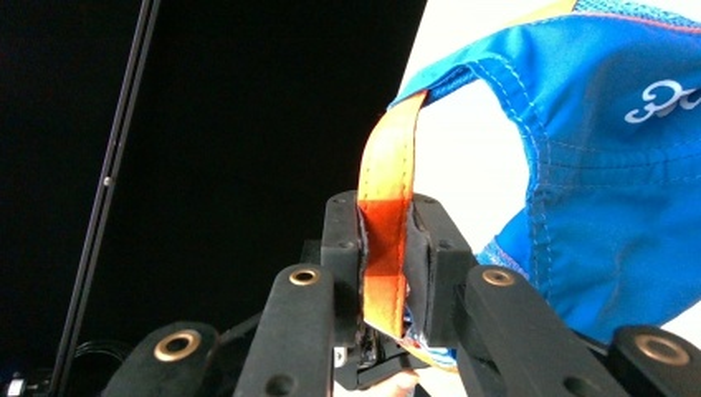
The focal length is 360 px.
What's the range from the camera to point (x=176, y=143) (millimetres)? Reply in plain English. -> The depth is 1030 mm.
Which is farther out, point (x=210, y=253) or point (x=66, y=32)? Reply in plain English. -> It's point (x=210, y=253).
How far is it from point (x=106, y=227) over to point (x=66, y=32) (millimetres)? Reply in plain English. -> Close to 512 mm.
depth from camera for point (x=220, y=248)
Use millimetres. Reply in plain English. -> 1176 mm or so.
